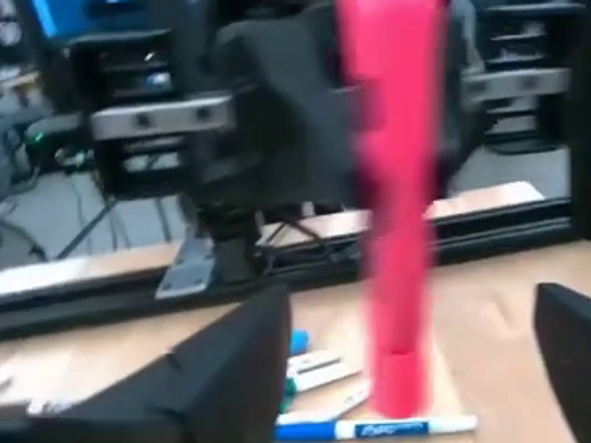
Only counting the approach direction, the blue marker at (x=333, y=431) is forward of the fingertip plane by 171 millimeters.
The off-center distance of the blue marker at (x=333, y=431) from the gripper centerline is 29 millimeters left.
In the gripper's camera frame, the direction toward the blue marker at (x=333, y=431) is down.
